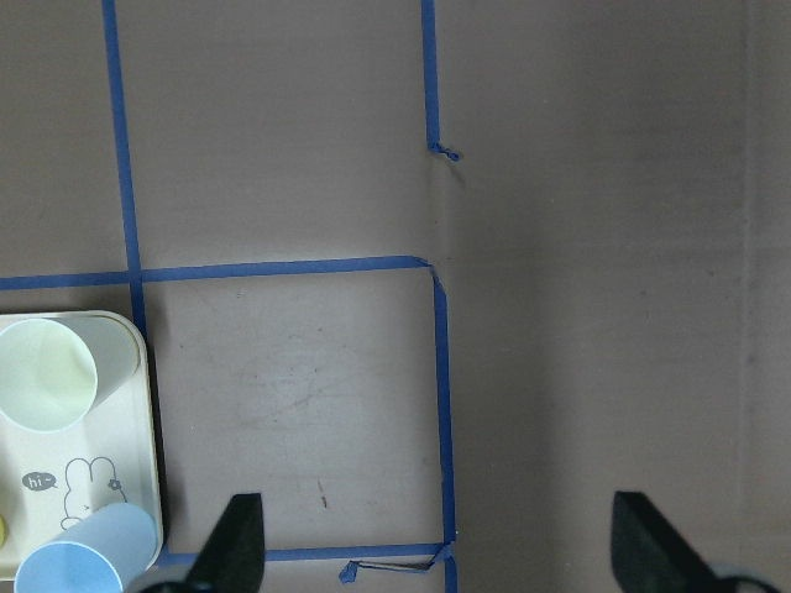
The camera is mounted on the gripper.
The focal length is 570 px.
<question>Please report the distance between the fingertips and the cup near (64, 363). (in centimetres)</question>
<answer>41.3 centimeters</answer>
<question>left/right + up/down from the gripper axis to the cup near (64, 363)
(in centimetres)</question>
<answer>left 28.4 centimeters / down 2.9 centimeters</answer>
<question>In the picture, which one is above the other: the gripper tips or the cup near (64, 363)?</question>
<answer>the cup near (64, 363)</answer>
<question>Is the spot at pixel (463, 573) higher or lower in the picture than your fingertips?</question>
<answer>lower</answer>
